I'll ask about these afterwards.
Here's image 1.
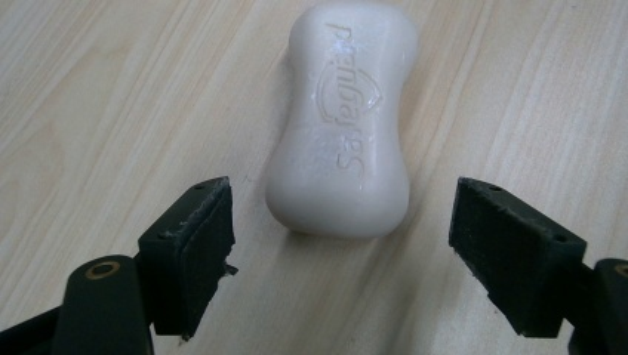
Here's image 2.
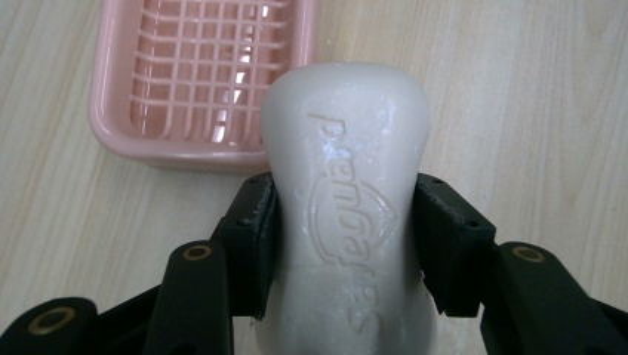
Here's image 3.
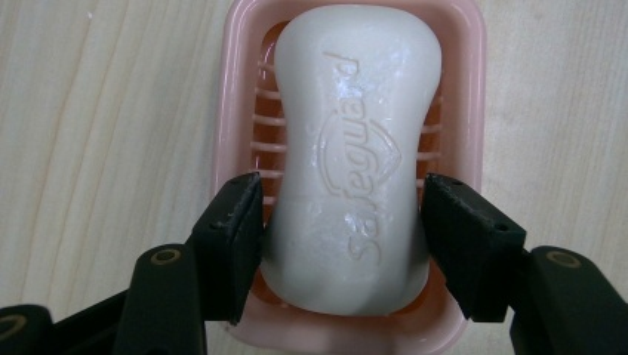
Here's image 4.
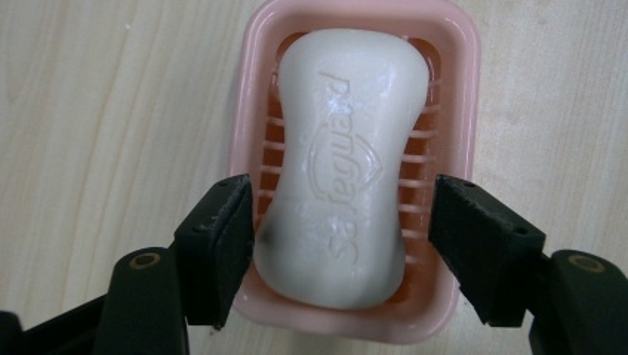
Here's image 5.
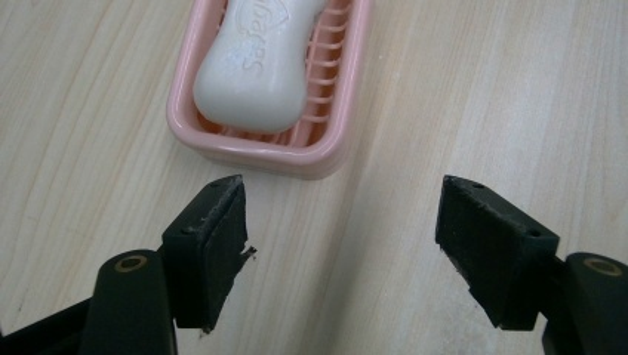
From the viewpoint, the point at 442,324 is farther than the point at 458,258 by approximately six centimetres.
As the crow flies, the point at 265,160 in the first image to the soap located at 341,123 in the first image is five centimetres.
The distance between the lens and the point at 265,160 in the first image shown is fourteen centimetres.
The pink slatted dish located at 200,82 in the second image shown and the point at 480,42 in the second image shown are fourteen centimetres apart.
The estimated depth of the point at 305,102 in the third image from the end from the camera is eight centimetres.
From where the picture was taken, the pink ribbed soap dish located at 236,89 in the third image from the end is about eleven centimetres away.
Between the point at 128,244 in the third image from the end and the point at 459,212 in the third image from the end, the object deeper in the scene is the point at 128,244 in the third image from the end.
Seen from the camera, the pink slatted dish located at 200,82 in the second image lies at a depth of fourteen centimetres.
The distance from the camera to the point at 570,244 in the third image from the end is thirteen centimetres.
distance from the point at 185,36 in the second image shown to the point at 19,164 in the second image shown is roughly ten centimetres
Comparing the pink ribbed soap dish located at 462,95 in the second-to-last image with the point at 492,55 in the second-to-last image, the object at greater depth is the point at 492,55 in the second-to-last image.
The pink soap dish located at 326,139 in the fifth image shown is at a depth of fourteen centimetres.
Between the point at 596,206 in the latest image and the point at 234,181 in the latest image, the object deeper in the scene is the point at 596,206 in the latest image.
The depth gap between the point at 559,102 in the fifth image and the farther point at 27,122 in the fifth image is three centimetres.
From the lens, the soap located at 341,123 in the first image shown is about eleven centimetres away.
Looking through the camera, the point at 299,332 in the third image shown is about ten centimetres away.
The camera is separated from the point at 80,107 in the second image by sixteen centimetres.
